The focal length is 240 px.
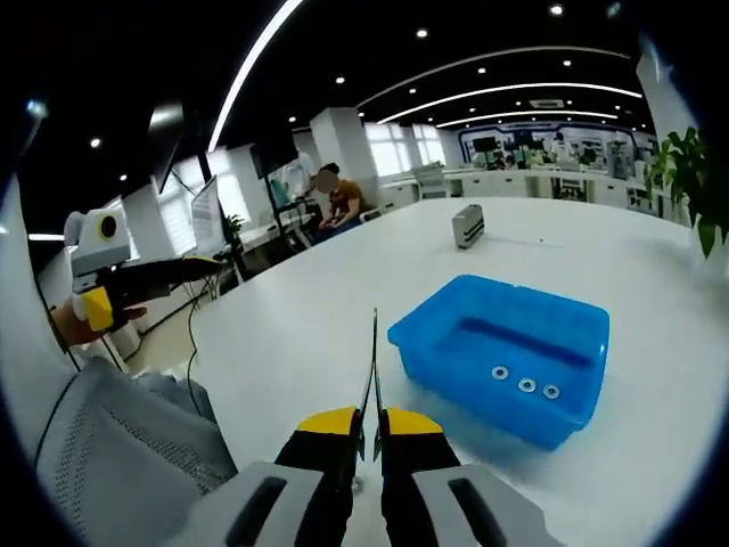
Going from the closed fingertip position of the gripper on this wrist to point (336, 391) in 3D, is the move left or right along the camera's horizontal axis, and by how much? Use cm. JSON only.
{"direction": "left", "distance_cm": 3.4}

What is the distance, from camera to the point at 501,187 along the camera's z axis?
82.75 inches

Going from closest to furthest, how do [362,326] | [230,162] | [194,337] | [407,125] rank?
1. [362,326]
2. [194,337]
3. [230,162]
4. [407,125]

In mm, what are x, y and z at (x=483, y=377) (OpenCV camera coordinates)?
(71, 52, 129)

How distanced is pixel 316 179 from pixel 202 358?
216.5cm

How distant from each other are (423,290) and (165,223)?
14.353 feet

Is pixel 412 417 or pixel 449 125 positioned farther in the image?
pixel 449 125

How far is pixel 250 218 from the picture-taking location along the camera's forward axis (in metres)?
3.892

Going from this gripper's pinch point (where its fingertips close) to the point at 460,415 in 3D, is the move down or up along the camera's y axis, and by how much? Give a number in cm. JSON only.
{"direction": "down", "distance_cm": 3.4}

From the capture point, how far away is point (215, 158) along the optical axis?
126.17 inches

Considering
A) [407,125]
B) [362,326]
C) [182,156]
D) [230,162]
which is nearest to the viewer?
[362,326]

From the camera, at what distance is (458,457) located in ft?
0.422

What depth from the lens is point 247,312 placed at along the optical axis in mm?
451

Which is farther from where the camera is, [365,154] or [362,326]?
[365,154]

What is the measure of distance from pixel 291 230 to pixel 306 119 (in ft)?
10.491

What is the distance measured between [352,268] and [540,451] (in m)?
0.460

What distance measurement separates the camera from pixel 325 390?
8.75 inches

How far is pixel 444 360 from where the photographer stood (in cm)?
15.2

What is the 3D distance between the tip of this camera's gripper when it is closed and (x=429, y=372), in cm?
6.5

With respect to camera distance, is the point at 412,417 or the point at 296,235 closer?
the point at 412,417

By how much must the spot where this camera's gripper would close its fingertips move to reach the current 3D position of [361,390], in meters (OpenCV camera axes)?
(-0.010, 0.030, 0.087)

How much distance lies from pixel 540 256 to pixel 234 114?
4.111 meters

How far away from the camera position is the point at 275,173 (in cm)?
165.7

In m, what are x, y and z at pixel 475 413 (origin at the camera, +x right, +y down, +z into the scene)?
(0.081, 0.090, 0.151)

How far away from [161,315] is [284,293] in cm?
435.3

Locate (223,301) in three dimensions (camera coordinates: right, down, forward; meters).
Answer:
(-0.386, 0.024, 0.564)

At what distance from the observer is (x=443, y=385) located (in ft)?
0.548
